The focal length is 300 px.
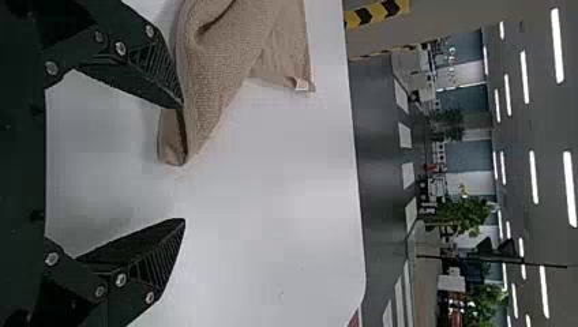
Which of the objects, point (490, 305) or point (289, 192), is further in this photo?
point (490, 305)

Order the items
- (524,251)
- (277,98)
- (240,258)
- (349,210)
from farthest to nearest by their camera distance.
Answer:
1. (524,251)
2. (349,210)
3. (277,98)
4. (240,258)

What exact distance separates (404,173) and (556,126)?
2800 millimetres

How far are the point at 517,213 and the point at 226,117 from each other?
11.24 metres

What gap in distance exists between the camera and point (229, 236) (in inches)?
10.83

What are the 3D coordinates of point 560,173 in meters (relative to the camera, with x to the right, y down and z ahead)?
(4.870, 0.209, 5.342)

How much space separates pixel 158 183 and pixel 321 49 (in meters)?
0.39

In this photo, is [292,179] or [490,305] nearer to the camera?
[292,179]

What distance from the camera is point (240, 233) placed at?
0.944ft

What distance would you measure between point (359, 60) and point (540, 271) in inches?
274.60

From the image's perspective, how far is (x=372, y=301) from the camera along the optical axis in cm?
362.6

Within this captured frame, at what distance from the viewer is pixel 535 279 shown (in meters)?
7.36

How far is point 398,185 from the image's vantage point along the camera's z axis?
591.3cm

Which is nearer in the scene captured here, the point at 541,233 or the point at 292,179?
the point at 292,179

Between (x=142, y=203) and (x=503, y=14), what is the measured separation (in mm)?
2830

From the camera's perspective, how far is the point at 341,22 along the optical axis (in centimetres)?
59.8

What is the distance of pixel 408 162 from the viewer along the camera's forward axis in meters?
7.32

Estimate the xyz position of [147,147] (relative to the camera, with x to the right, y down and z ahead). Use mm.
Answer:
(-106, -11, 216)

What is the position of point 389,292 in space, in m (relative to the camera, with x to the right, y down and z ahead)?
(1.436, 1.952, 4.417)

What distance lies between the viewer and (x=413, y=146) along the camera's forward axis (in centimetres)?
842.6

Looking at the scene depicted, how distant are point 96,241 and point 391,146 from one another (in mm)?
5754

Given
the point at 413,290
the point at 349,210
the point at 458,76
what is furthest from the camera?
the point at 458,76

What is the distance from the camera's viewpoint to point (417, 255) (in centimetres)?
635.0
